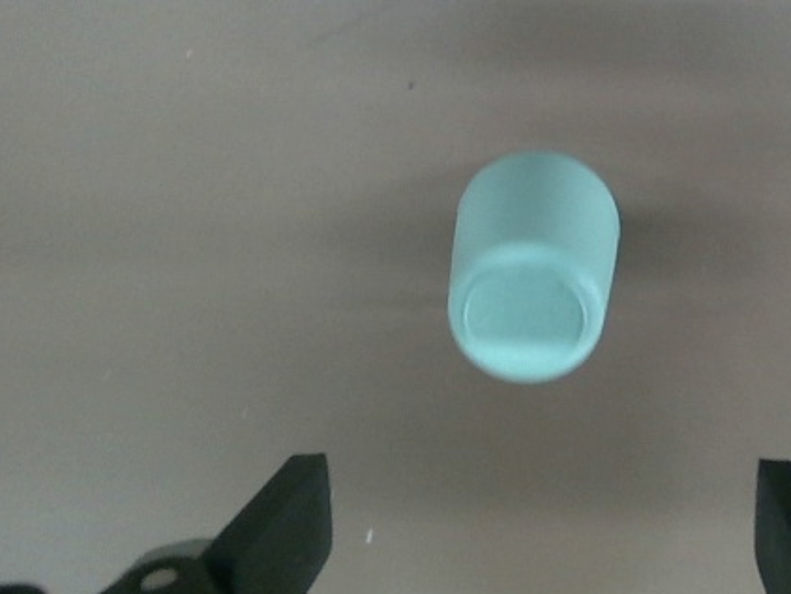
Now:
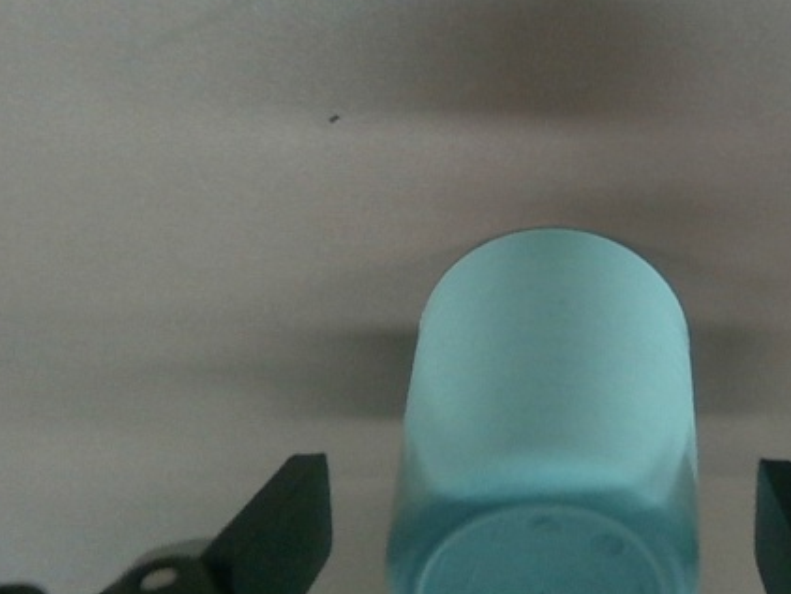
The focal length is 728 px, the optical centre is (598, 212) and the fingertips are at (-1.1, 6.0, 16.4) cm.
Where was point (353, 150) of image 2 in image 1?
[422, 105]
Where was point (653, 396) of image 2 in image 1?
[588, 232]
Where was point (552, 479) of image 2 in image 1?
[530, 254]
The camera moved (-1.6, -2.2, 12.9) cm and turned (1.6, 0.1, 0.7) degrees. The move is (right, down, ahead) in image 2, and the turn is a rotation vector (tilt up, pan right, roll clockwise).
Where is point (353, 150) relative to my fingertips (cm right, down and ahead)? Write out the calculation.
Same point in image 1: (422, 105)
Lens distortion: small
Without the rotation = (422, 105) rotated by (-1.6, -0.1, -0.7) degrees = (420, 128)
Shift in x = 420 - 353 = 67 px
Pixels from centre = 420 - 598 = -178 px
Depth = (focal length · move right - pixels from centre · move ahead) / shift = (728 · (-1.6) - (-178) · 12.9) / 67 = (-1164.8 - (-2296.2)) / 67 = 1131.4 / 67 = 16.9 cm
Right of the camera = (x - centre x) · depth / focal length = (353 - 598) · 16.9 / 728 = -5.7 cm
Down from the camera = (y - centre y) · depth / focal length = (150 - 212) · 16.9 / 728 = -1.4 cm
Offset = (right, down, depth) - fingertips = (-5.7, -1.4, 16.9) - (-1.1, 6.0, 16.4) = (-4.6, -7.4, 0.5) cm
If I closed now, would that point be between the fingertips? no
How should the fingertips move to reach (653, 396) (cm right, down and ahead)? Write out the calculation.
Same point in image 1: (588, 232)
Lens distortion: small
Without the rotation = (588, 232) rotated by (-1.6, -0.1, -0.7) degrees = (587, 252)
Shift in y = 252 - 396 = -144 px
Pixels from centre = 252 - 212 = 40 px
Depth = (focal length · move down - pixels from centre · move ahead) / shift = (728 · (-2.2) - 40 · 12.9) / (-144) = (-1601.6 - 516) / (-144) = -2117.6 / (-144) = 14.7 cm
Right of the camera = (x - centre x) · depth / focal length = (653 - 598) · 14.7 / 728 = 1.1 cm
Down from the camera = (y - centre y) · depth / focal length = (396 - 212) · 14.7 / 728 = 3.7 cm
Offset = (right, down, depth) - fingertips = (1.1, 3.7, 14.7) - (-1.1, 6.0, 16.4) = (2.2, -2.3, -1.7) cm
If I closed now, would that point be between the fingertips? no
